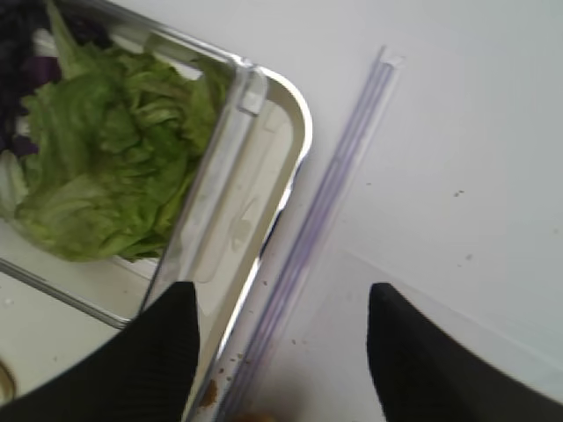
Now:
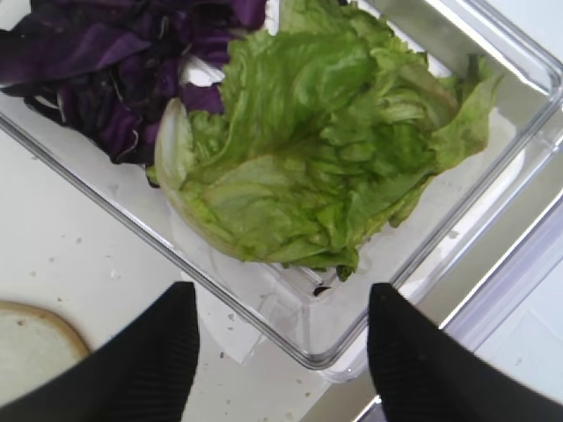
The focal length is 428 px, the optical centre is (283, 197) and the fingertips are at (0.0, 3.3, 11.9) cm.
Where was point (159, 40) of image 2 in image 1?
out of view
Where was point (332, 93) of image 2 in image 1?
[96, 115]
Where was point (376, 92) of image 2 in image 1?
[130, 106]
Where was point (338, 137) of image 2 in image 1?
[115, 146]
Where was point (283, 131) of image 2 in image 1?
[82, 153]
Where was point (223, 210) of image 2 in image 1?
[51, 225]
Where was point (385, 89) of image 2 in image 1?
[136, 102]
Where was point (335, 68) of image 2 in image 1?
[92, 96]
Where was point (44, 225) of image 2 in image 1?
out of view
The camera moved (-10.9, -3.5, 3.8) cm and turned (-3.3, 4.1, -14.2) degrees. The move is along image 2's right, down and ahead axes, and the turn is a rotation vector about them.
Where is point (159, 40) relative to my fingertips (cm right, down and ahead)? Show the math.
Match in image 1: out of view, so can't triangulate
Depth by eye ~ 17.3 cm
Right of the camera = (x - centre x) * depth / focal length = (159 - 283) * 17.3 / 428 = -5.0 cm
Down from the camera = (y - centre y) * depth / focal length = (40 - 197) * 17.3 / 428 = -6.3 cm
From the fingertips = (right, down, depth) - fingertips = (-5.0, -6.3, 17.3) - (0.0, 3.3, 11.9) = (-5.0, -9.6, 5.4) cm
If I closed now, would that point be between the fingertips? no
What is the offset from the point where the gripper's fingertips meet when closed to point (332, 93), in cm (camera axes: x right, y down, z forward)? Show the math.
Match in image 1: (96, 115)
Lens distortion: small
Corrected for the turn = (96, 115) rotated by (3.3, -4.1, 14.2) degrees = (86, 36)
Disparity in x = 86 - 332 = -246 px
Pixels from centre = 86 - 283 = -197 px
Depth = (focal length * move right - pixels from centre * move ahead) / disparity = (428 * (-10.9) - (-197) * 3.8) / (-246) = (-4665.2 - (-748.6)) / (-246) = -3916.6 / (-246) = 15.9 cm
Right of the camera = (x - centre x) * depth / focal length = (332 - 283) * 15.9 / 428 = 1.8 cm
Down from the camera = (y - centre y) * depth / focal length = (93 - 197) * 15.9 / 428 = -3.9 cm
From the fingertips = (right, down, depth) - fingertips = (1.8, -3.9, 15.9) - (0.0, 3.3, 11.9) = (1.8, -7.2, 4.0) cm
If I closed now, would that point be between the fingertips? no
